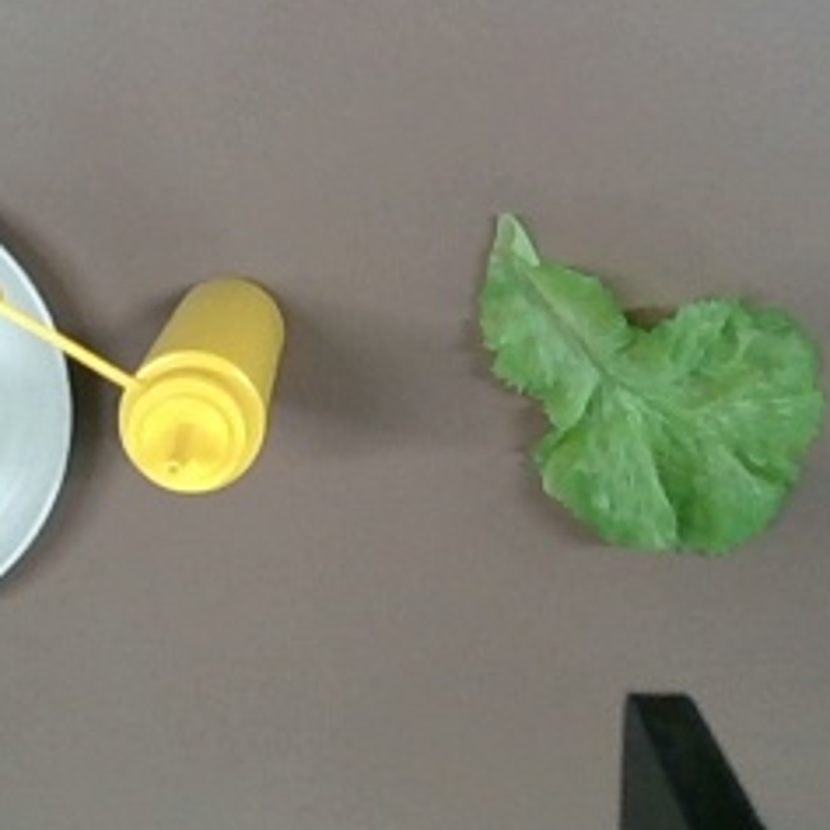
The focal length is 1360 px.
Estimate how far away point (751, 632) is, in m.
0.591
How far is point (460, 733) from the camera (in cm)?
60.0
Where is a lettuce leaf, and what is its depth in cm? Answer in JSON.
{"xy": [688, 418], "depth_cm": 56.5}
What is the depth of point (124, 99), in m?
0.563
